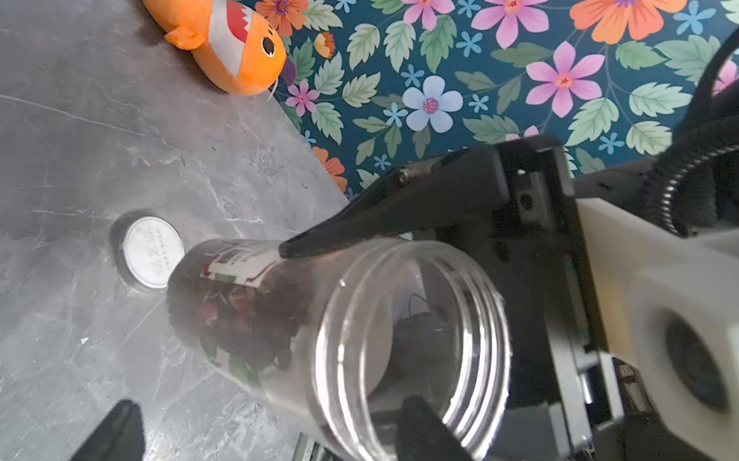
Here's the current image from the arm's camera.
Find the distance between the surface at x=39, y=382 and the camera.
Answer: 265mm
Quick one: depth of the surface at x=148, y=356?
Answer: 342mm
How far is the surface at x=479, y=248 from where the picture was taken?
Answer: 166mm
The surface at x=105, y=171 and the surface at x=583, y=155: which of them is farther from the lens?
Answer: the surface at x=583, y=155
